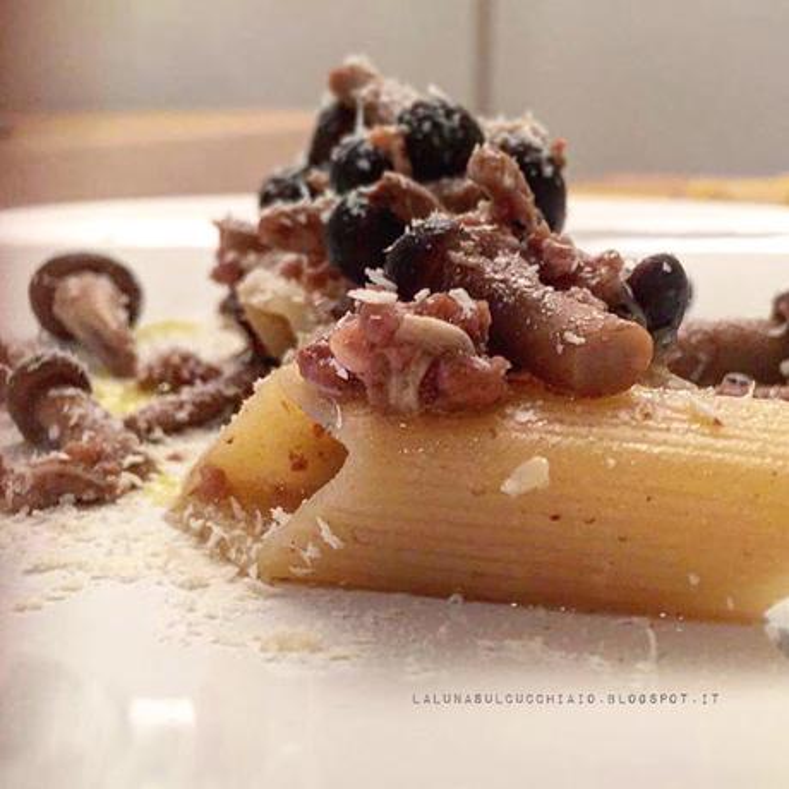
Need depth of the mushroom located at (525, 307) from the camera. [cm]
15.8 centimeters
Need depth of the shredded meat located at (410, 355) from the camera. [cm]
15.2 centimeters
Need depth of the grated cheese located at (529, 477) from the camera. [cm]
14.9 centimeters
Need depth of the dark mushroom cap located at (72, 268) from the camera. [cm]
23.1 centimeters
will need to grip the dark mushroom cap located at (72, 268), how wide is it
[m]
0.012 meters
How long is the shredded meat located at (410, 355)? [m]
0.015 meters
